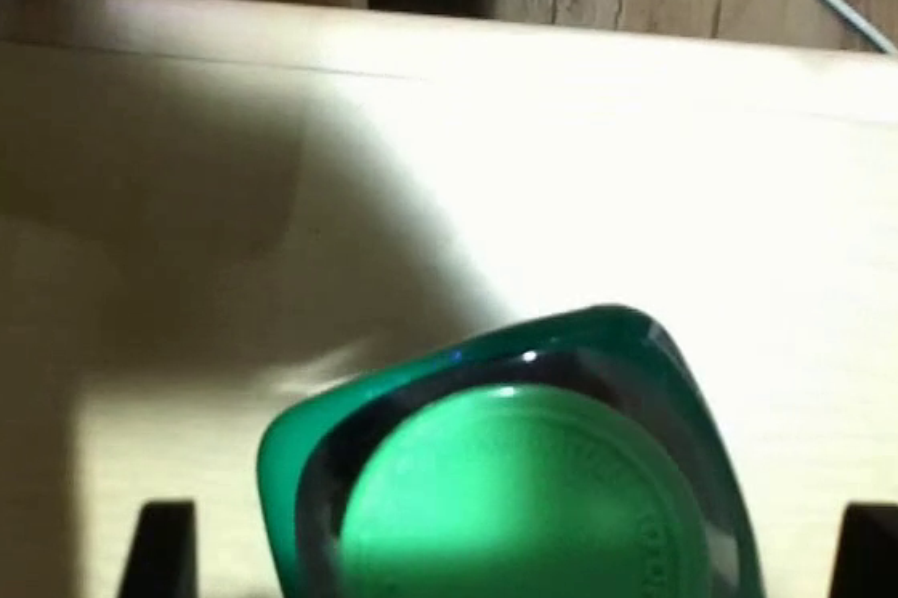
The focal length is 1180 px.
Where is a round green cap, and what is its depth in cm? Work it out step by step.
Location: (520, 529)
Endpoints: (339, 568), (707, 568)
Span in the image = 707 - 339 = 368 px
Actual span ≈ 5.5 cm
Depth = focal length · actual span / span in the image = 1180 · 5.5 / 368 = 17.6 cm
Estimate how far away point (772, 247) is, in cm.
37.1
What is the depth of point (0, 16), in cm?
39.2
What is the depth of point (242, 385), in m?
0.38
